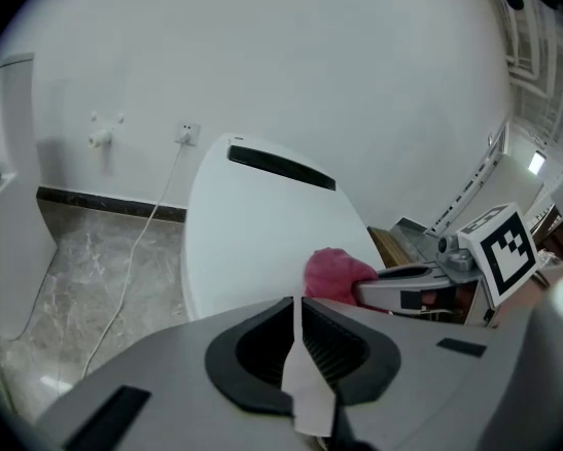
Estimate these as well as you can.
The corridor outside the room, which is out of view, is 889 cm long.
Find the distance between the spot at <373, 298> and the camera. I need it in centimeters. Reply in plain English.
The photo places the spot at <373, 298> at a depth of 13.6 cm.
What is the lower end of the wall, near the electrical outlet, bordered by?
A dark skirting board runs along the bottom of the wall, next to the floor.
distance the cloth at <335, 274> and the spot at <184, 311>
I need it in centimeters. Reply in plain English.
distance from the cloth at <335, 274> to the spot at <184, 311> is roughly 56.6 cm
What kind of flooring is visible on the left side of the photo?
Grey, marble-like tiles
For the cloth at <335, 274> and the spot at <190, 126>, whose distance to the camera is larger? Reply in plain English.
Between the cloth at <335, 274> and the spot at <190, 126>, the greater distance from the camera belongs to the spot at <190, 126>.
How far away does the spot at <217, 122> sit from the point where this was shot, in centimeters? Reply in plain English.
From where the picture was taken, the spot at <217, 122> is about 47.7 cm away.
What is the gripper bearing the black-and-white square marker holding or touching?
It is touching a crumpled pink cloth, which it appears to be holding.
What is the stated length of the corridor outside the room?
889 cm
